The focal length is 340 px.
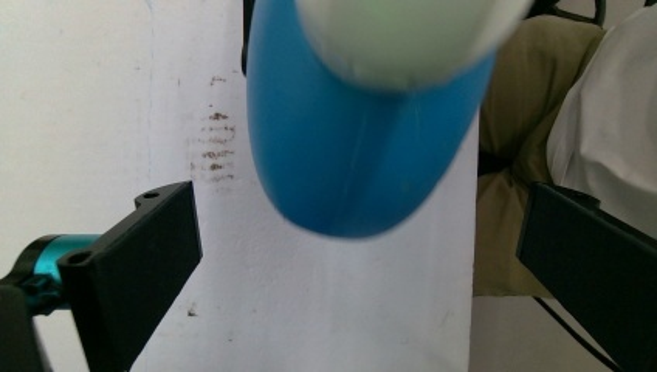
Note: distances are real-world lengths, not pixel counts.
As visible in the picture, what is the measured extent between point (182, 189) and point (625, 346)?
0.346ft

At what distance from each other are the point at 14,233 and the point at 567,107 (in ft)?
1.96

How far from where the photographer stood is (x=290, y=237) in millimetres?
306

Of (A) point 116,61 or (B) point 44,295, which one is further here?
(A) point 116,61

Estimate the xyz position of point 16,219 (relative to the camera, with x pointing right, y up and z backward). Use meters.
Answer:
(-0.281, -0.030, -0.300)

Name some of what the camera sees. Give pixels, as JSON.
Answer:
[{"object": "bottle", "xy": [357, 155]}]

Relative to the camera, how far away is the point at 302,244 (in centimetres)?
30.6

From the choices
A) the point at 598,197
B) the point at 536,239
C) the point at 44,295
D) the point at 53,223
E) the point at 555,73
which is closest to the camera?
the point at 44,295

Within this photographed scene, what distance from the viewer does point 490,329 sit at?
3.323 ft

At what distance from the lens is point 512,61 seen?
42.7cm

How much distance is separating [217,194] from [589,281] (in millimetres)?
279

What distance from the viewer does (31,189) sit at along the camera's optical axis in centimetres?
30.0

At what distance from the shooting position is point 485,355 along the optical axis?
3.328 feet

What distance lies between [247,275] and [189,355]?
9.1cm

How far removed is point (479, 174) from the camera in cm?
50.6

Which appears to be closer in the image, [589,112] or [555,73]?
[589,112]

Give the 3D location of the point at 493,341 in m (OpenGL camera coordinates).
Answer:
(0.500, -0.473, -1.014)

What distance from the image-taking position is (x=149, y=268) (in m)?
0.07
